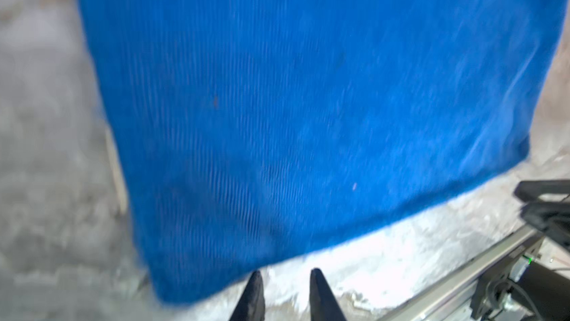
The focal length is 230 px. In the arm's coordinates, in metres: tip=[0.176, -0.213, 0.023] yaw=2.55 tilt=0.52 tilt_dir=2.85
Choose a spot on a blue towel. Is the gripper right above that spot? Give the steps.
Blue towel: at (320, 83)
Going straight down, the gripper lands at: (271, 262)
Gap right in the picture ≈ 0.020 m
Gap up in the picture ≈ 0.074 m
Picture right, in the arm's axes = (cos(yaw), sin(yaw)) = (cos(2.55), sin(2.55)) = (-0.830, 0.558)
Picture up, in the arm's axes = (-sin(yaw), cos(yaw)) = (-0.558, -0.830)
Move = gap right × picture right + gap up × picture up = 0.020 × (-0.830, 0.558) + 0.074 × (-0.558, -0.830) = (-0.058, -0.050) m
Target = tip + move = (0.176, -0.213) + (-0.058, -0.050) = (0.118, -0.263) m
Distance to move = √((-0.058)² + (-0.050)²) = 0.077 m
Lined up (within 0.02 m)? 0.077 ≥ 0.02, so no
